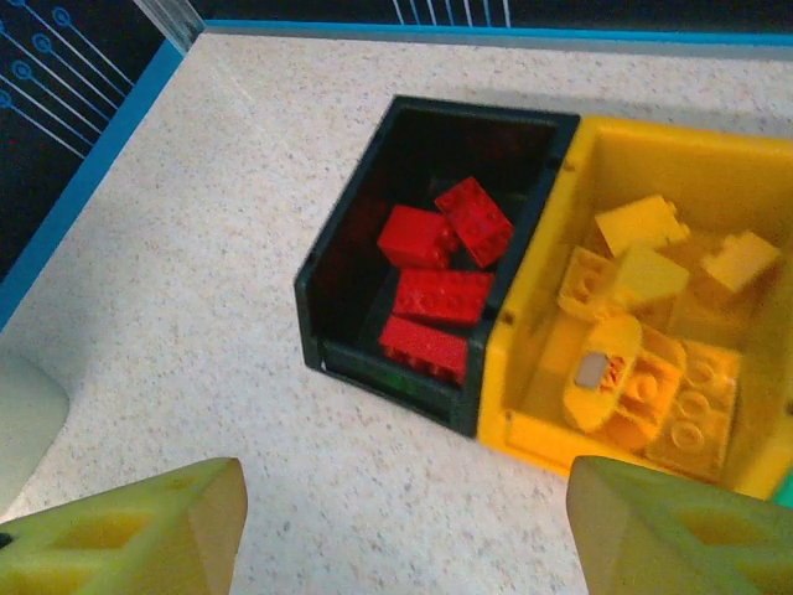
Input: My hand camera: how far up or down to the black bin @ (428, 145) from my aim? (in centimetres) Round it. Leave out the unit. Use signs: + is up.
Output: 2
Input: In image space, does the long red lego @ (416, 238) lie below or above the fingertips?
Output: above
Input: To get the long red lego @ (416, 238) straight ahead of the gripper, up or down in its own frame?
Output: down
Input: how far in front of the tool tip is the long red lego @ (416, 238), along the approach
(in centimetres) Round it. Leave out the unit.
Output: 24
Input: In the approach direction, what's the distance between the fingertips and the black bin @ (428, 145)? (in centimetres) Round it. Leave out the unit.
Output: 28
